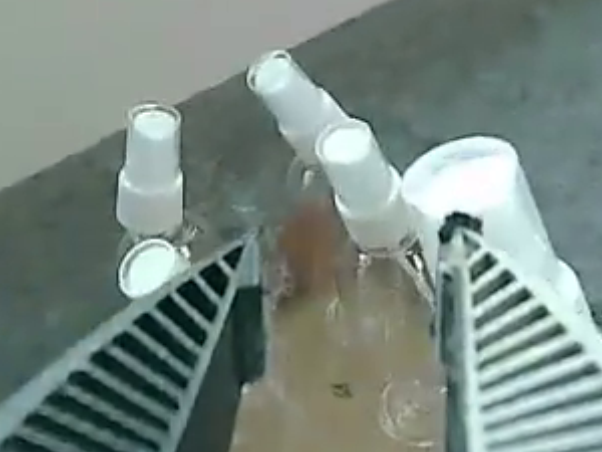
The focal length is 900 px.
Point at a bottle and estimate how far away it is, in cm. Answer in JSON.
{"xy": [159, 238], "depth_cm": 30.3}
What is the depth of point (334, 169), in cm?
25.7
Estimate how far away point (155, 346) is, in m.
0.107
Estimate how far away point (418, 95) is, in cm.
48.6
